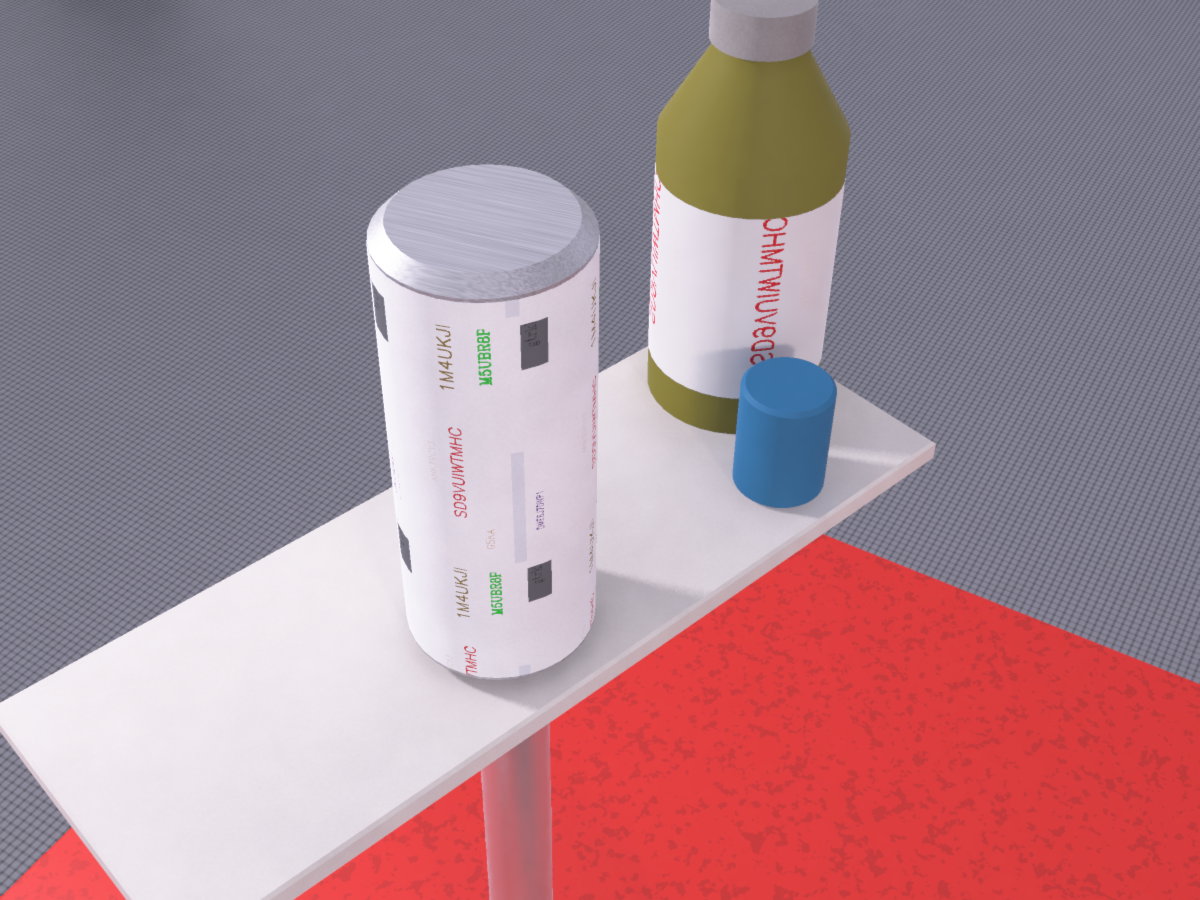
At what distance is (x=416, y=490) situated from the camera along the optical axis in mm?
375

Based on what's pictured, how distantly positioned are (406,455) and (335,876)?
0.36m

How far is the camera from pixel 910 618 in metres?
0.79

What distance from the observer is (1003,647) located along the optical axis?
0.78 m

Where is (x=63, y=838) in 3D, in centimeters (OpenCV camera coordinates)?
(-24.1, 17.4, 68.6)

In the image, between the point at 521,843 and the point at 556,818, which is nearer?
the point at 521,843

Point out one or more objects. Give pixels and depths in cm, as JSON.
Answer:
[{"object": "cylinder", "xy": [783, 431], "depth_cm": 44.7}]

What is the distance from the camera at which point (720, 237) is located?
0.45 metres

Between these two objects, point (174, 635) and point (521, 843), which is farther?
point (521, 843)

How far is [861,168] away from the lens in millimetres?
2445

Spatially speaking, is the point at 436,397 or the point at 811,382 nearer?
the point at 436,397

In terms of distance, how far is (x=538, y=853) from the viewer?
21.03 inches

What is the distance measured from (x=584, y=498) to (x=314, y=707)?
0.10 meters

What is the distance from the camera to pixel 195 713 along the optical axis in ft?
1.34

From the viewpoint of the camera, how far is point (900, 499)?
1865 millimetres

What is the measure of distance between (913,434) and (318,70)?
2.35m

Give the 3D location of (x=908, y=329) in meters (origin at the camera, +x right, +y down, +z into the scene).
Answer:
(0.429, -0.168, 2.124)

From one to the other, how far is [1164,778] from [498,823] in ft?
1.18
